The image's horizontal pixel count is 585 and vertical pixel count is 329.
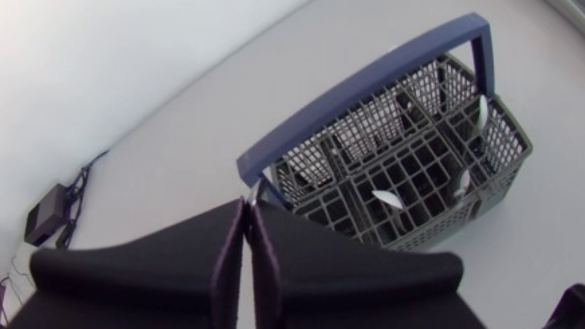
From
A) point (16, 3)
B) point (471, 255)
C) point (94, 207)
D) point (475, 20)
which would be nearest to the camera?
point (475, 20)

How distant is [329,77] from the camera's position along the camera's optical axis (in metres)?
0.487

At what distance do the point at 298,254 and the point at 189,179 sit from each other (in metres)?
0.506

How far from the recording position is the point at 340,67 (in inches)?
19.14

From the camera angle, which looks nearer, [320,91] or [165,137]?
[320,91]

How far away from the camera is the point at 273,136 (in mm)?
196

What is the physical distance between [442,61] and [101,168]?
31.62 inches

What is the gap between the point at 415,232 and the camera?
8.61 inches

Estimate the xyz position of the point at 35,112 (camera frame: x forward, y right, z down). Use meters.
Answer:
(0.552, -0.636, -0.113)

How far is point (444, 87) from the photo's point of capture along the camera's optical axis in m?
0.256

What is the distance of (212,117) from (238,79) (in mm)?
95

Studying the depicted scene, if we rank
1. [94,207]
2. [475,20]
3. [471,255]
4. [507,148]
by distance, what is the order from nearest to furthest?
[475,20] < [507,148] < [471,255] < [94,207]

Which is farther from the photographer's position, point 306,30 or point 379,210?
point 306,30

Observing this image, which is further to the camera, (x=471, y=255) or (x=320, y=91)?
(x=320, y=91)

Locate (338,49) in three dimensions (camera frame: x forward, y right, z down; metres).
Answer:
(0.506, 0.086, -0.200)

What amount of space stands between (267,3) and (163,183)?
43.9 centimetres

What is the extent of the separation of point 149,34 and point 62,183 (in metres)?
0.576

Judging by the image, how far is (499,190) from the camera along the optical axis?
0.247 m

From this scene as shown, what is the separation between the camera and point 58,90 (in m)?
0.544

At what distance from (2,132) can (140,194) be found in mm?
483

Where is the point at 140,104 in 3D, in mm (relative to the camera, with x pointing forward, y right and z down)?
(664, -369, -143)

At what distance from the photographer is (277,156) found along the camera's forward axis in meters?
0.195

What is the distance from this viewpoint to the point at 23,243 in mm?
786
